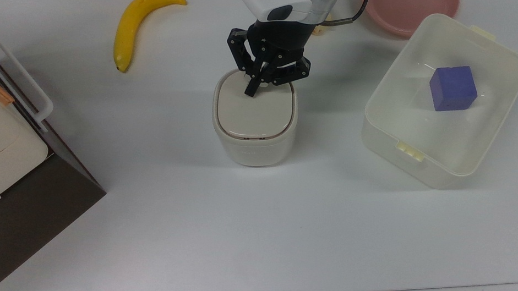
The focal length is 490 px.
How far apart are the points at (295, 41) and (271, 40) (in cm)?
3.2
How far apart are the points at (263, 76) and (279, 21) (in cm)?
12.0
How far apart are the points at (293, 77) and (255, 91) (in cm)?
6.7
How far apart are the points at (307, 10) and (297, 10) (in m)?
0.013
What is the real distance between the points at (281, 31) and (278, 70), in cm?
11.3
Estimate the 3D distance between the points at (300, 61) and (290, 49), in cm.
5.2
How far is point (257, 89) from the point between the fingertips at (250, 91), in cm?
1.9
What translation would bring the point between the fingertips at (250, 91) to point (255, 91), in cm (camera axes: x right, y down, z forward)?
1.0, 0.0, -1.7
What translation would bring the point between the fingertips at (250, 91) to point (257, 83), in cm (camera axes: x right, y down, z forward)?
1.4, -1.1, -2.7
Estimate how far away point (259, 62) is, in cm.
69.5
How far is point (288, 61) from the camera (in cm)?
69.4
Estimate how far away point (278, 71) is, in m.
0.731
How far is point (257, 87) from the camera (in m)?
0.741
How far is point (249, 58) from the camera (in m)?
0.724
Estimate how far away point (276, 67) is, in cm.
69.6
